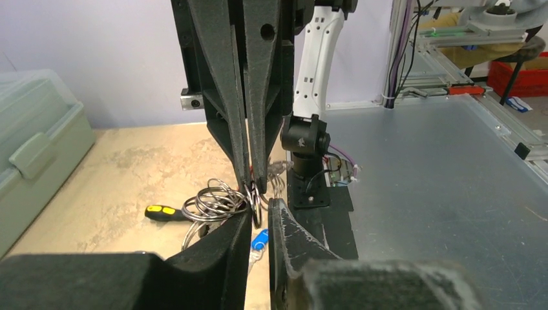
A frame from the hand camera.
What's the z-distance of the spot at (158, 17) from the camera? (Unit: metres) Maybe 0.673 m.
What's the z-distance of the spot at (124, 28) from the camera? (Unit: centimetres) Roughly 69.0 cm.
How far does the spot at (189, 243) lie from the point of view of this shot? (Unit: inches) Close to 19.7 in.
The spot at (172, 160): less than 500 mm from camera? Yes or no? No
